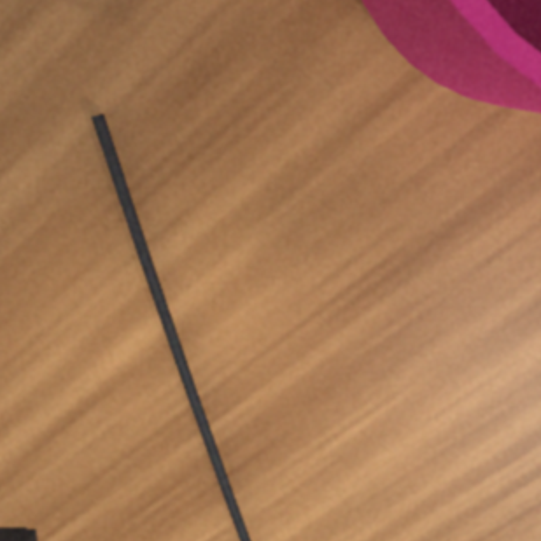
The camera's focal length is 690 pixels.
* **the point at (112,531) observed depth:** 19.7 cm
* **the point at (366,489) to the point at (372,83) depth separation:** 2.8 cm
* **measured distance the point at (48,226) to the point at (104,342):** 3.2 cm
* **measured depth of the point at (104,342):** 18.1 cm
* **the point at (48,226) observed depth:** 17.4 cm
